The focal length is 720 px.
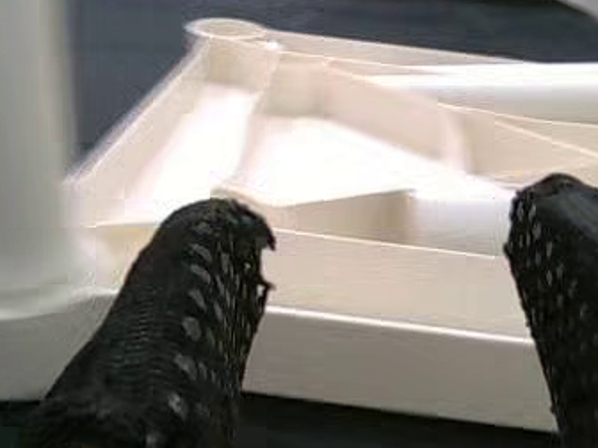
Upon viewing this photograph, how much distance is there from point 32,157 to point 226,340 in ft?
0.444

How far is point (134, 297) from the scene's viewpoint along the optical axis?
0.245 ft

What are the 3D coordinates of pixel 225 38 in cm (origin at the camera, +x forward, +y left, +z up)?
(45.2, 4.7, 11.8)

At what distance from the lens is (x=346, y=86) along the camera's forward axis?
420 mm

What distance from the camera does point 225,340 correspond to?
77 mm

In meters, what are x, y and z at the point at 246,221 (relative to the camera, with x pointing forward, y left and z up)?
(0.095, 0.007, 0.000)

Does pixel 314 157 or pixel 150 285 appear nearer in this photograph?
pixel 150 285

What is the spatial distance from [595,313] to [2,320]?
0.173 metres

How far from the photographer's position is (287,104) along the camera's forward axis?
1.401 ft

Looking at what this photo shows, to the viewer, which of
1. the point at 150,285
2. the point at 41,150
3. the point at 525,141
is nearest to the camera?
the point at 150,285

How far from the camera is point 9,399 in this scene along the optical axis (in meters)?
0.219

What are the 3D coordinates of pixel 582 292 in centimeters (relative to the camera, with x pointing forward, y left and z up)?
(7.8, -3.1, -0.7)

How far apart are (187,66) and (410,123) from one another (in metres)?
0.125

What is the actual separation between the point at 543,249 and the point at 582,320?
0.57 inches

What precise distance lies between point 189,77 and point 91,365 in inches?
13.47

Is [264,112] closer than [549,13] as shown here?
Yes

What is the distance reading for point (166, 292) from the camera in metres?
0.074

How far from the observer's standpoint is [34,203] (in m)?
0.199

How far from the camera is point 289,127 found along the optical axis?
41.1 centimetres

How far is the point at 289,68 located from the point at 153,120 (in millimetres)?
128

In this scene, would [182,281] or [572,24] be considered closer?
[182,281]

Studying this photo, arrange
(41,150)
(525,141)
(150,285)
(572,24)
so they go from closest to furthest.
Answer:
1. (150,285)
2. (41,150)
3. (525,141)
4. (572,24)

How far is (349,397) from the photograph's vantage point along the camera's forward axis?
0.745ft
